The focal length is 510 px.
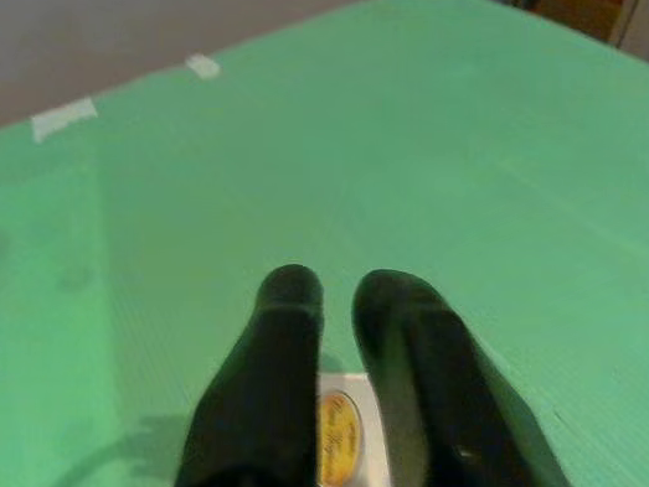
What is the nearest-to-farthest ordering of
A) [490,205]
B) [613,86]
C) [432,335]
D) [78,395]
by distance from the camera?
[432,335] → [78,395] → [490,205] → [613,86]

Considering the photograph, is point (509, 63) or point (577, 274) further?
point (509, 63)

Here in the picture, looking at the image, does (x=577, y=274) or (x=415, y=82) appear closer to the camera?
(x=577, y=274)

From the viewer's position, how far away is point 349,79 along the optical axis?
36.9 cm

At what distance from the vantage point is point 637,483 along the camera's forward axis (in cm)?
17.9

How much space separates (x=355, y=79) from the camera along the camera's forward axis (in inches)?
14.50

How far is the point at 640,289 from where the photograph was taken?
0.230 meters

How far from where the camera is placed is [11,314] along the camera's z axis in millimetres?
254

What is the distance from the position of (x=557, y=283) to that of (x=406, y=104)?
0.162 meters

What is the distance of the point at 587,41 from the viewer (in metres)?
0.373

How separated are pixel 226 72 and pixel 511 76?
0.693 ft

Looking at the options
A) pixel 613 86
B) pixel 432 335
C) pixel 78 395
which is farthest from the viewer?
pixel 613 86

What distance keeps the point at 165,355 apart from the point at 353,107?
0.678 ft

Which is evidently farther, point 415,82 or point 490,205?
point 415,82

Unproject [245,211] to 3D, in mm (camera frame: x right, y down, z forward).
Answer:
(-45, -18, 288)

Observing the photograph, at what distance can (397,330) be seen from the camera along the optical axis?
8.0 centimetres

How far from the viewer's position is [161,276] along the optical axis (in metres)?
0.261

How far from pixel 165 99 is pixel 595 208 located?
297 millimetres

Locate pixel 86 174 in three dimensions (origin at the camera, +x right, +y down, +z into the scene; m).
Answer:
(-0.157, -0.046, 0.328)

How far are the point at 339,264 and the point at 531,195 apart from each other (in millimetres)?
111

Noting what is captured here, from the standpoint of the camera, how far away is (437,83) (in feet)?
1.167

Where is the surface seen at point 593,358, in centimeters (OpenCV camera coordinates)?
(11.0, 4.8, 21.0)

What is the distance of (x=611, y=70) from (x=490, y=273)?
20.1 cm
